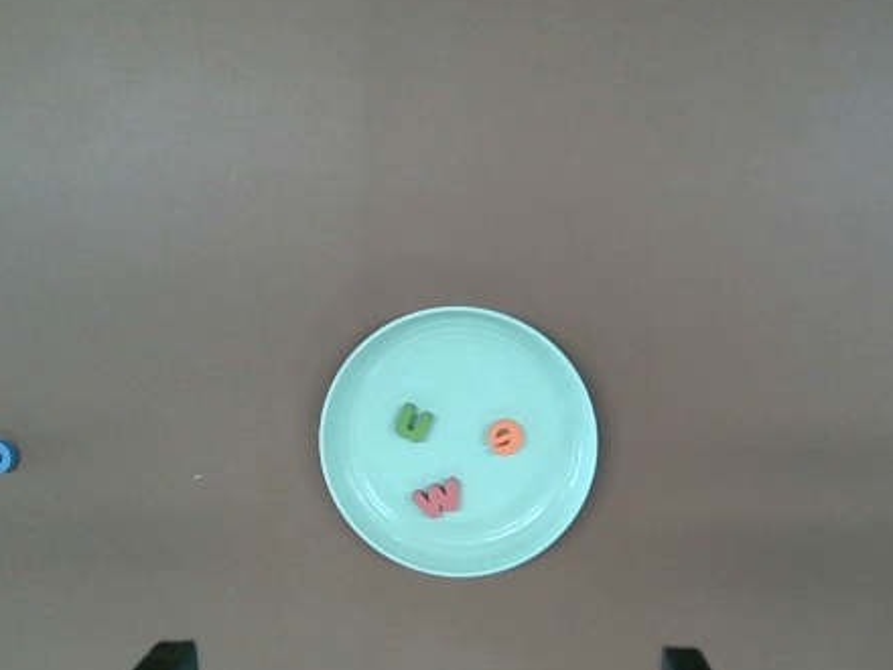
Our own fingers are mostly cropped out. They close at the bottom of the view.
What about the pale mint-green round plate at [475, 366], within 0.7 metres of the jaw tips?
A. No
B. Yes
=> B
